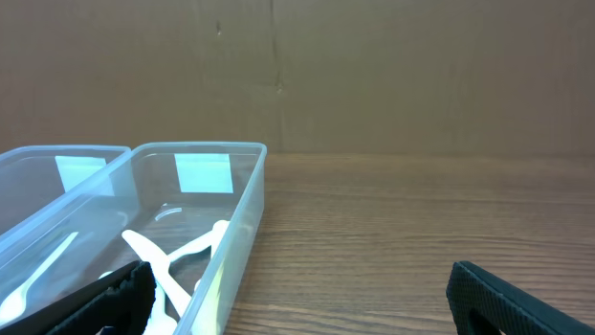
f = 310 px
Depth-wise, the spot at pixel [422, 172] or the spot at pixel [46, 225]: which comes first? Use a full sentence.
Answer:
Of the two, the spot at pixel [422, 172] and the spot at pixel [46, 225], the one nearest the camera is the spot at pixel [46, 225].
Say the depth of the spot at pixel [461, 256]. Use a full sentence.
Answer:
The z-distance from the camera to the spot at pixel [461, 256] is 35.7 cm.
which one closer to camera, the spot at pixel [453, 167] or the spot at pixel [295, 145]? Use a full sentence.
Answer:
Weighing the spot at pixel [453, 167] against the spot at pixel [295, 145] for camera distance, the nearer is the spot at pixel [453, 167].
From this vantage point, how far off is the spot at pixel [323, 92]? Use a full sentence.
Answer:
From where the picture was taken, the spot at pixel [323, 92] is about 58.6 cm away.
Estimate the real-world distance between the spot at pixel [461, 256] and the spot at pixel [323, 92]. Use a full sentence.
Answer:
The distance from the spot at pixel [461, 256] to the spot at pixel [323, 92] is 36.3 cm.
Find the distance between the spot at pixel [531, 37] and the camera. Use a full sentence.
Answer:
Looking through the camera, the spot at pixel [531, 37] is about 50.9 cm away.
Any idea how far the spot at pixel [531, 37] is from the spot at pixel [453, 167]? Use a full sentence.
Answer:
A string stretched from the spot at pixel [531, 37] to the spot at pixel [453, 167] would measure 24.6 cm.
